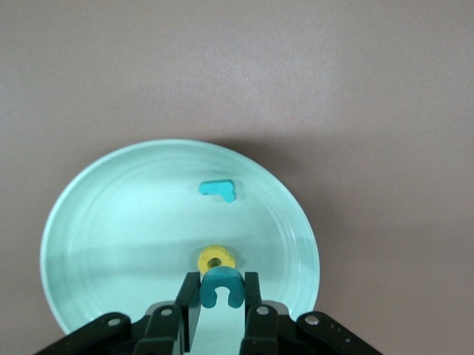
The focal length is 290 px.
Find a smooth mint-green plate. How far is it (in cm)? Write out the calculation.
Position in the image: (130, 225)
Edge pixels: (42, 240), (308, 224)
Span in pixels = sqrt((308 - 42)**2 + (240 - 224)**2) = 266 px
Physical span ~ 18.4 cm
Depth = focal length * physical span / span in pixels = 290 * 18.4 / 266 = 20.1 cm
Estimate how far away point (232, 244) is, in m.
0.220
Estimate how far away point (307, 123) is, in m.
0.207
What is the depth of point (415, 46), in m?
0.196
